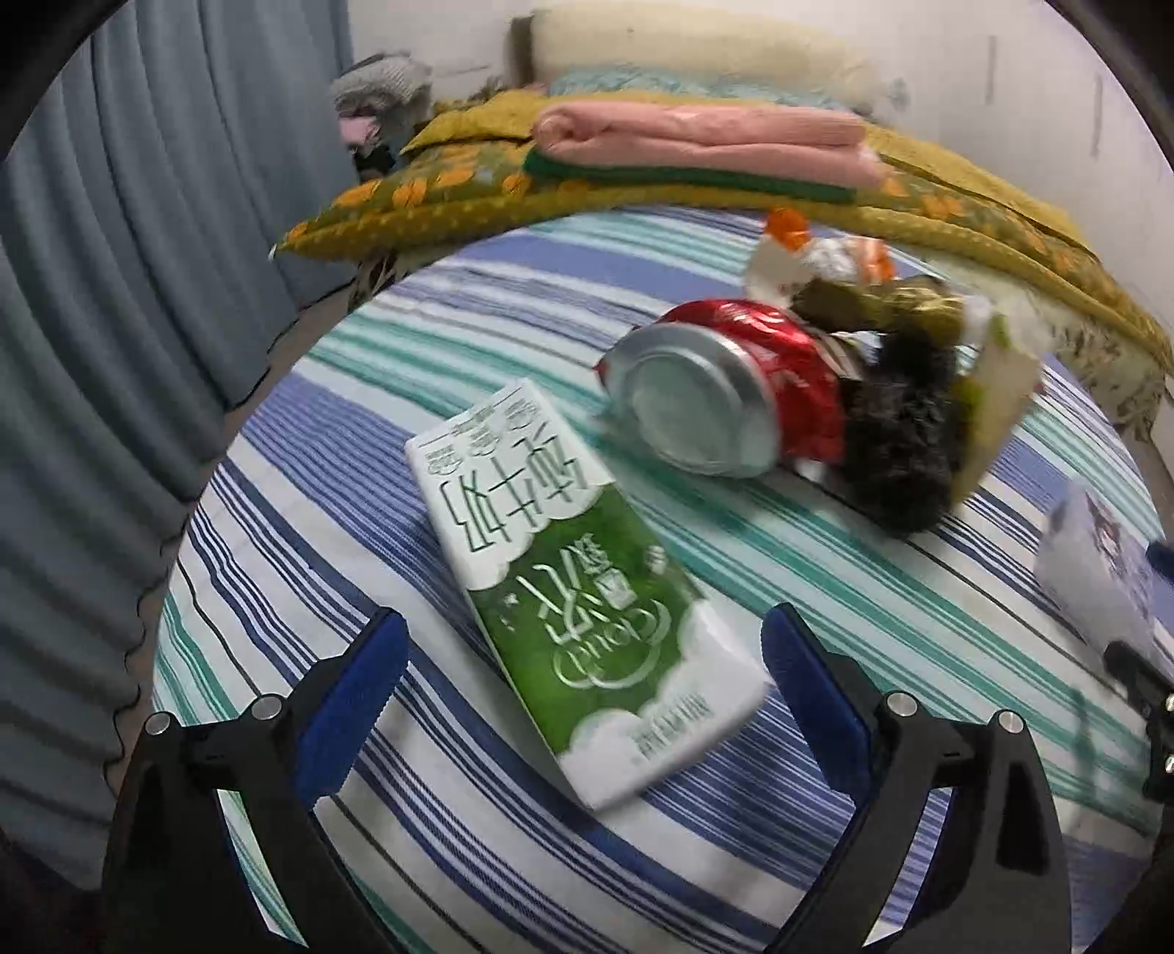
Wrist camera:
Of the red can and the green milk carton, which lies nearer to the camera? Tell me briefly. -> Closer: the green milk carton
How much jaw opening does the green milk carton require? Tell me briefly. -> About 1.8 inches.
